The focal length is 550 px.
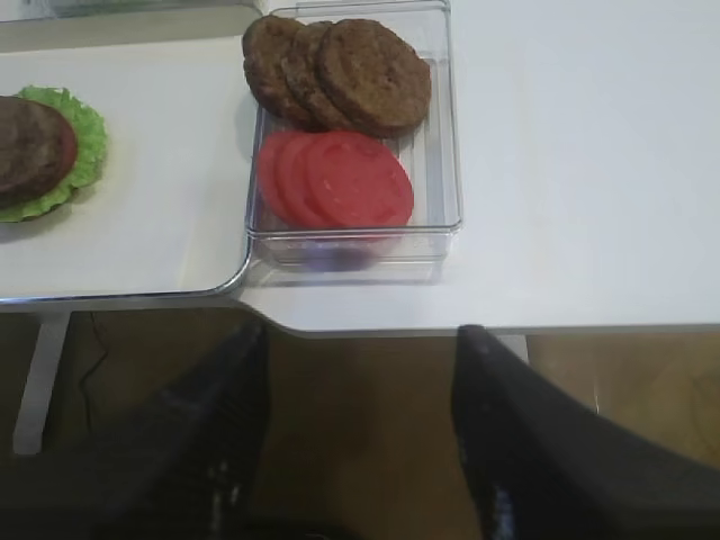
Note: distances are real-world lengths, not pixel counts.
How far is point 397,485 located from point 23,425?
83.0 cm

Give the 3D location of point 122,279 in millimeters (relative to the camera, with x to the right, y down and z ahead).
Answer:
(-165, 18, 378)

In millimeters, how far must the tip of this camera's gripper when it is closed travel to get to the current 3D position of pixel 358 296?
240

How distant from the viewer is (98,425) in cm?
122.2

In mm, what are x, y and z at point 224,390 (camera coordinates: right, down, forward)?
(-22, 22, 89)

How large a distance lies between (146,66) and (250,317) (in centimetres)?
23.6

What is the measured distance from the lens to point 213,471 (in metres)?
0.08

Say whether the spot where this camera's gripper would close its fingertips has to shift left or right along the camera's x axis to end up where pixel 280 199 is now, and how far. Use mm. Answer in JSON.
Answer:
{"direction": "left", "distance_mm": 51}

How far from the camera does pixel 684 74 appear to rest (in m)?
0.42

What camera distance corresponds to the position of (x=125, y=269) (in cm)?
38.2

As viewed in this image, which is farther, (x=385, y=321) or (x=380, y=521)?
(x=380, y=521)

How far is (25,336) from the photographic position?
51.59 inches

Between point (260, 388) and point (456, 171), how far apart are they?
0.26 meters

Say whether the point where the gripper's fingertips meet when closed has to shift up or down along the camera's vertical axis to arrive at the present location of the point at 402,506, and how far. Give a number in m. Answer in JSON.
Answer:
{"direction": "down", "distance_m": 0.498}

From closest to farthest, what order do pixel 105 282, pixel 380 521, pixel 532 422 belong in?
pixel 532 422 < pixel 105 282 < pixel 380 521

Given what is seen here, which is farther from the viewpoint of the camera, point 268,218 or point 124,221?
point 124,221

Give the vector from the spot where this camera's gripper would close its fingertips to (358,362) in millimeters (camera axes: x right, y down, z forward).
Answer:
(-11, 229, 1149)

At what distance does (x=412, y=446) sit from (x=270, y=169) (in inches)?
38.38

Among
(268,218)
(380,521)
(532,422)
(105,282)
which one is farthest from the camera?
(380,521)

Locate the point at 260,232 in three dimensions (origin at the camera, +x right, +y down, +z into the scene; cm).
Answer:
(-6.2, -1.3, 33.4)

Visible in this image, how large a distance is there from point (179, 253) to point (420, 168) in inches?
7.13

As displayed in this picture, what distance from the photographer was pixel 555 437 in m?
0.07

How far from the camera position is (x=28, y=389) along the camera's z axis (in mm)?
1253

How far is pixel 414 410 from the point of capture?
1216mm

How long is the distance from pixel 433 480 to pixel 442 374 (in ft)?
0.73

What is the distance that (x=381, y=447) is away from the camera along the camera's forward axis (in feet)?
3.91

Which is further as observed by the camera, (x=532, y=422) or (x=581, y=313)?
(x=581, y=313)
